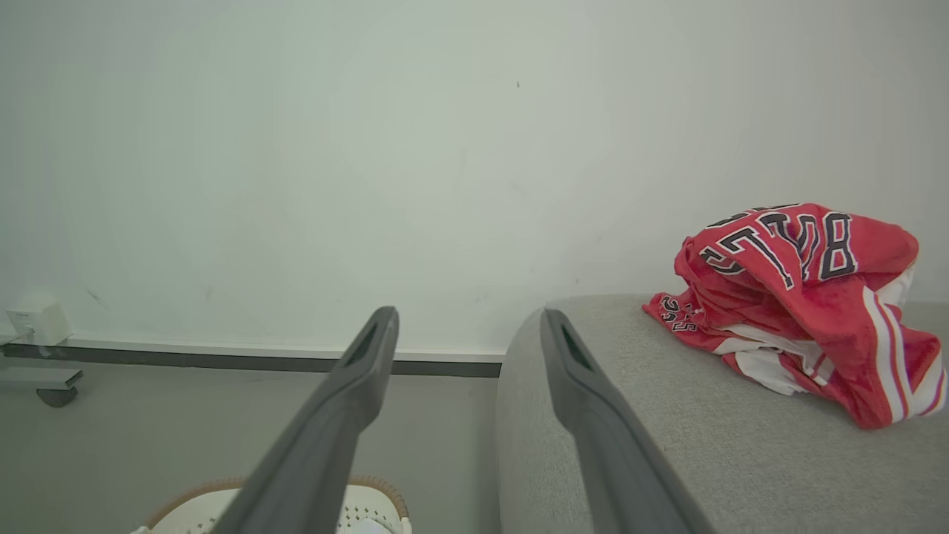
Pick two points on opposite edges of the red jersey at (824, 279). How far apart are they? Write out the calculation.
Real size ≈ 15.7 cm
Endpoints: (778, 393), (851, 214)
Size in the image = √((851 - 778)² + (393 - 214)²) = 193 px
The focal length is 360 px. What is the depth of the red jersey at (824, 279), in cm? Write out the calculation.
Distance = focal length × real size / size in the image = 360 × 15.7 / 193 = 29.3 cm
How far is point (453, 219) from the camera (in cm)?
67.9
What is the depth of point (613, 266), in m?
0.721
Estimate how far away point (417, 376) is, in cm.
84.5
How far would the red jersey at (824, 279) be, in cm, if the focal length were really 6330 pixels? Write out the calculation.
Distance = focal length × real size / size in the image = 6330 × 15.7 / 193 = 514.9 cm
